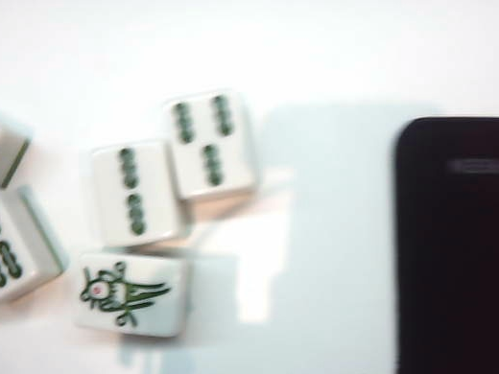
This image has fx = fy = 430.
Could a parallel gripper set to 1.5 cm close around the bird tile?
Answer:
No
i need the depth for the bird tile
Answer:
Around 18.2 cm.
Along its longest axis, how long is the bird tile?
Answer:
My estimate is 4.7 cm.
